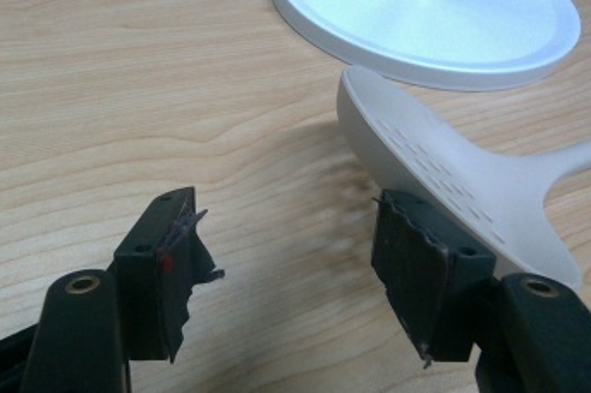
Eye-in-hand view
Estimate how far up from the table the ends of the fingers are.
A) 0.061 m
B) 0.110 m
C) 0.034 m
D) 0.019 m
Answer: C
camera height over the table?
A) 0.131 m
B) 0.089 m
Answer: A
